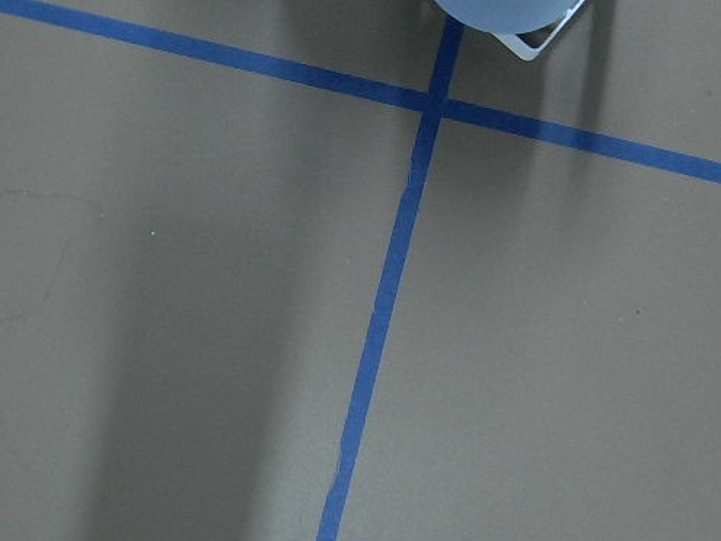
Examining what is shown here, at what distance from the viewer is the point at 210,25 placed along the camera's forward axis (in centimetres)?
34.4

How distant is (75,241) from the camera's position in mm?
347

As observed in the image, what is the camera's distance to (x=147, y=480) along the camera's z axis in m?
0.350

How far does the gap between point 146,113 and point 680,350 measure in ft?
0.987

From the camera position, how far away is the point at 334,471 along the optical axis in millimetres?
350

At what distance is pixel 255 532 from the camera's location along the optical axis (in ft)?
1.151

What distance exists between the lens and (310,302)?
0.348 m

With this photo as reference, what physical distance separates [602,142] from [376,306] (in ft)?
0.466

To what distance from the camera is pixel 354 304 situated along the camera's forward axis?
348mm

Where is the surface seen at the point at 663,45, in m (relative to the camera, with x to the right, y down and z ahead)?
(0.153, -0.114, 0.344)

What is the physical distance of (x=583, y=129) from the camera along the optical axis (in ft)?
1.132

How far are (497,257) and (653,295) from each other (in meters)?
0.082

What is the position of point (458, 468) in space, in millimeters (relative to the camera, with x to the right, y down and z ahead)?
(51, 103, 350)

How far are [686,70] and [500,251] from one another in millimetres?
131

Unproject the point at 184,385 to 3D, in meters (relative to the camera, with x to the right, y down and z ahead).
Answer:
(-0.092, 0.060, 0.349)

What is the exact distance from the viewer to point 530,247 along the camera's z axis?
347 millimetres

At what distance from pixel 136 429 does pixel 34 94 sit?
0.182 m

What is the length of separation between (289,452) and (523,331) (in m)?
0.137
